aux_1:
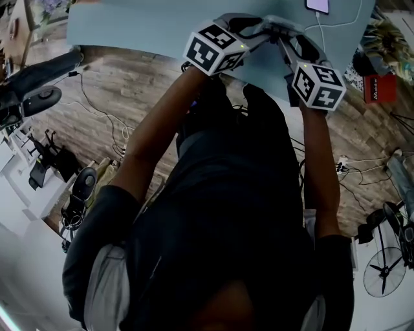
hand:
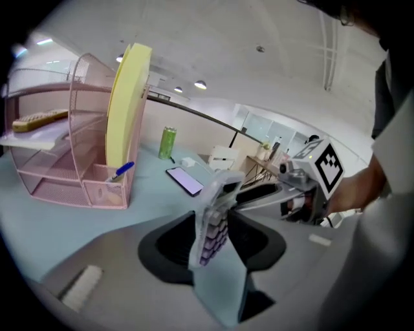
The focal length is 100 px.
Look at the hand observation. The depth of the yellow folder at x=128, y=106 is 0.14 meters.
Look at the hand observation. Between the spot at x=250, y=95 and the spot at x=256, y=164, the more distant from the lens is the spot at x=250, y=95.
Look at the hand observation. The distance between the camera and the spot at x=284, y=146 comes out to 3.68 meters.
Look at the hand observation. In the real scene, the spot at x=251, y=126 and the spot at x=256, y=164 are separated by 3.90 meters, point to point.
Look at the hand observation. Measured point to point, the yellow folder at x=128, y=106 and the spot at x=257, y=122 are 5.38 meters apart.
